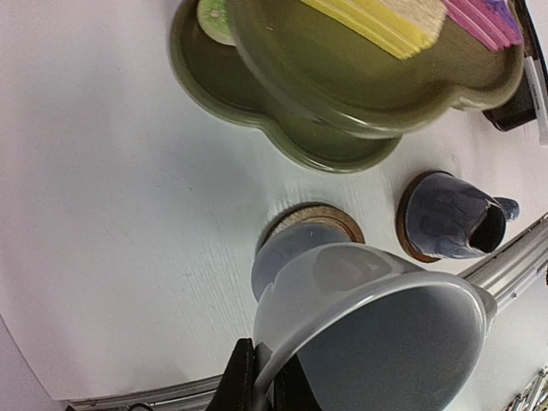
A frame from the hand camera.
From this vantage point, how far off is point (44, 241)? I need it in cm. No need to be exact. Format: JSON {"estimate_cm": 23}
From this vantage point, how far off is point (454, 86)? I need it in cm. No need to be exact. Format: JSON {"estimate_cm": 13}
From this vantage point, how far off is point (343, 93)? I need it in cm. No need to be exact. Format: JSON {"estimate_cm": 13}
From this vantage point, how far off is point (337, 106)? I need it in cm. No need to be exact. Format: JSON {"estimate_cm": 12}
